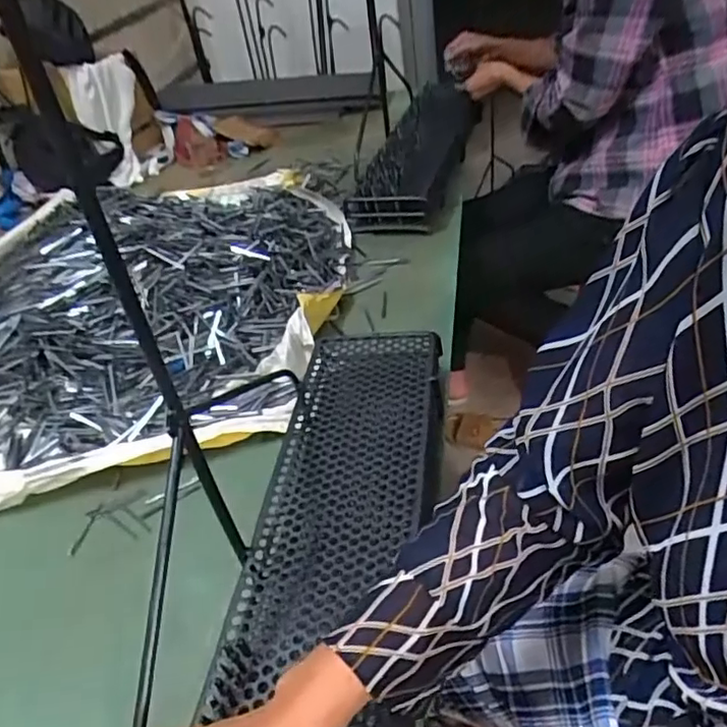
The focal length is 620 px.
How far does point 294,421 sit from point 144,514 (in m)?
0.194

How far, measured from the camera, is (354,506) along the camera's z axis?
0.549m

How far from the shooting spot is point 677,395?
0.299m

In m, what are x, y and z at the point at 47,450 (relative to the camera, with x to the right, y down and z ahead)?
(-0.384, 0.106, 0.756)

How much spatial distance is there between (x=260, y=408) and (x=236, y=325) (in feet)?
0.505

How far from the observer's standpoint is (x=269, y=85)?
1.680 metres

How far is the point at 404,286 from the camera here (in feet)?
3.084

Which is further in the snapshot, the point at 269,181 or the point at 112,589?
the point at 269,181

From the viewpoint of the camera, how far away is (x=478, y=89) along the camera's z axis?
1313mm

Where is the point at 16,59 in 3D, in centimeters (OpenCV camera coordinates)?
(-74.7, -65.4, 136.1)

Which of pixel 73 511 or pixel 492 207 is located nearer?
pixel 73 511

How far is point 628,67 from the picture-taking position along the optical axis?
3.337 ft

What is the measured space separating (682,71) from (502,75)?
1.486 ft

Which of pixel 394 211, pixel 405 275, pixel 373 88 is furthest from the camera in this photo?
pixel 373 88

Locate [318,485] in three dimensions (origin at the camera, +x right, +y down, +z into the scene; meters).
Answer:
(-0.042, 0.113, 0.573)

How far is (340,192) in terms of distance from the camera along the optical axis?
1296 mm

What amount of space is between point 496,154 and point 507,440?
2073 mm

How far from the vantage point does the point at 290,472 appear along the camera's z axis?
1.936 feet

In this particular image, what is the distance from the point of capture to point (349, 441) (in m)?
0.616

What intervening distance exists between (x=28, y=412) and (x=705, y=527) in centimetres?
77.9

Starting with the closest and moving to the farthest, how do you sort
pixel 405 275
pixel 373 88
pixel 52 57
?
pixel 405 275 → pixel 52 57 → pixel 373 88

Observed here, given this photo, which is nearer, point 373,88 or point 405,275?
point 405,275

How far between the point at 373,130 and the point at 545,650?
42.56 inches
